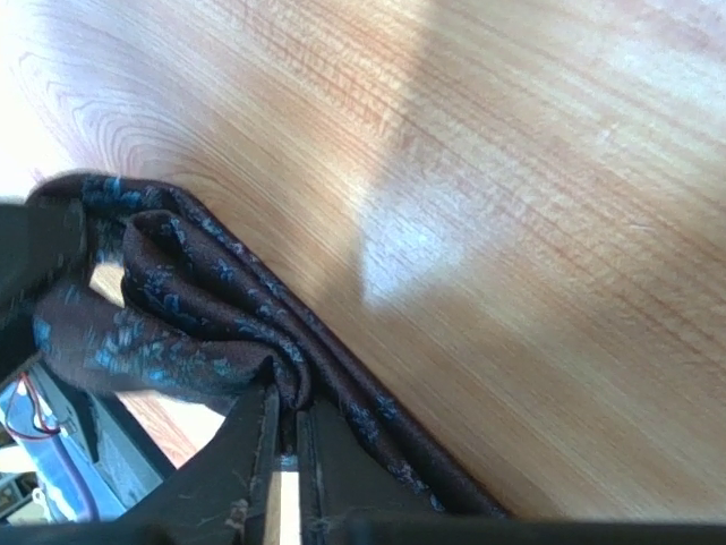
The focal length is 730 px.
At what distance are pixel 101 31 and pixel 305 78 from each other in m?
0.067

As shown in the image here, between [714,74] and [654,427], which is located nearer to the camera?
[714,74]

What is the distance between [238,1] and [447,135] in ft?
0.138

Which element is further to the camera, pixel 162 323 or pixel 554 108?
pixel 162 323

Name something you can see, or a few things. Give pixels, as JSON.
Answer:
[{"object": "tie", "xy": [159, 308]}]

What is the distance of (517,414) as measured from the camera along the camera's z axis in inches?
4.34

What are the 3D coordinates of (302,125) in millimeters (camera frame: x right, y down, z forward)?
(-10, -23, 115)

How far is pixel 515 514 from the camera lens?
0.123 m

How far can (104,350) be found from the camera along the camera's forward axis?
140 millimetres

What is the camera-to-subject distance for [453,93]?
0.090m

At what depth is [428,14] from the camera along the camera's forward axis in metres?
0.086

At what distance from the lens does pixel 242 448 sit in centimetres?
10.3

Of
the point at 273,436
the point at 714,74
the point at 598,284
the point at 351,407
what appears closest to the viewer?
the point at 714,74

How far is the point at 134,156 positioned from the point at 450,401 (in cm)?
9.7

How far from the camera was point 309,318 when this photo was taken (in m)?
0.140

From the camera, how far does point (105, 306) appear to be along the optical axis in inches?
5.68

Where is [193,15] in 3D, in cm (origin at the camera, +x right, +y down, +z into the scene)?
(-2.9, -4.3, 12.2)

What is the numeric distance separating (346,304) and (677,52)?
0.243ft
